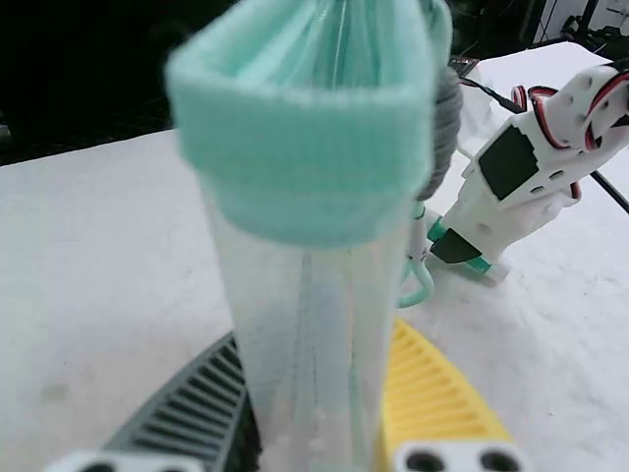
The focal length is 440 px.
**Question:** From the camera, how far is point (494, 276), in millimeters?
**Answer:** approx. 312 millimeters

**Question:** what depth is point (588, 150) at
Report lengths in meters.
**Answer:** approx. 0.199 meters

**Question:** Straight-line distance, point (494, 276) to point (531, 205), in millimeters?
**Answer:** approx. 90 millimeters

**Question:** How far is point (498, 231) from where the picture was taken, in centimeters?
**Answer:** approx. 25.4 centimeters

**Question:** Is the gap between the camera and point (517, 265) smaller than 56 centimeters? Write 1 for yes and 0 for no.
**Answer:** 1

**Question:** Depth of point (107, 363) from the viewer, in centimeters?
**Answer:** approx. 26.9 centimeters

